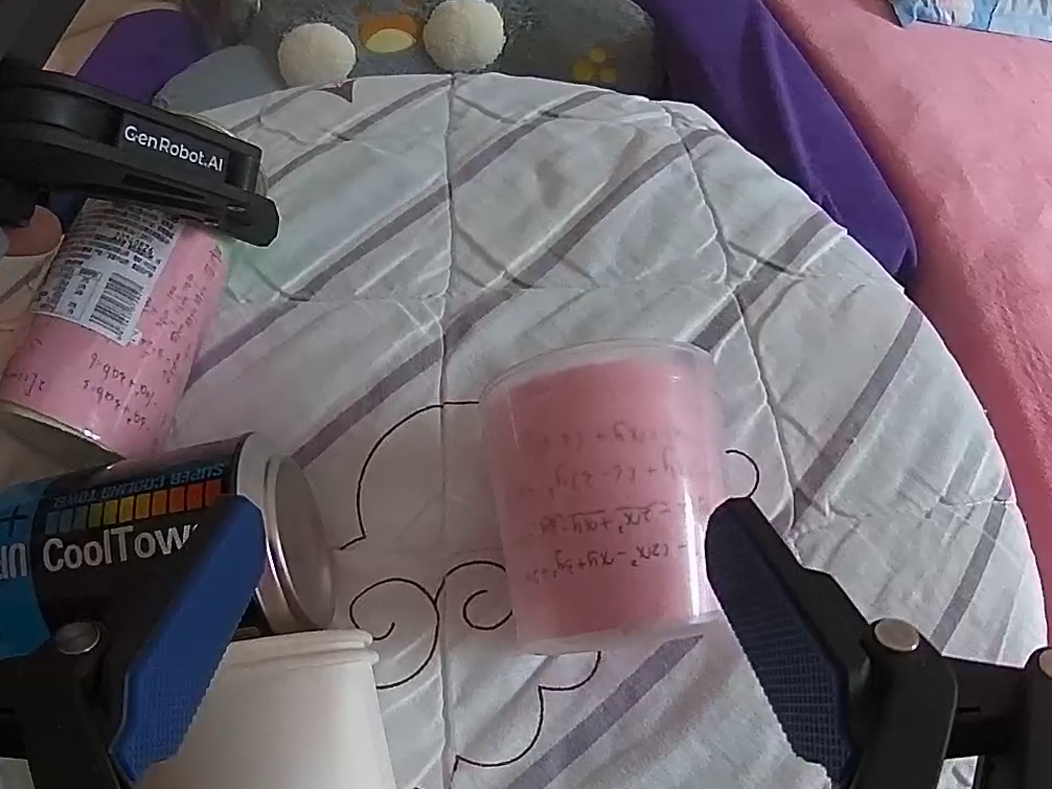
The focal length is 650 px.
grip width for the pink plastic cup near (600, 443)	0.056 m
distance camera to the pink plastic cup near (600, 443)	0.143 m
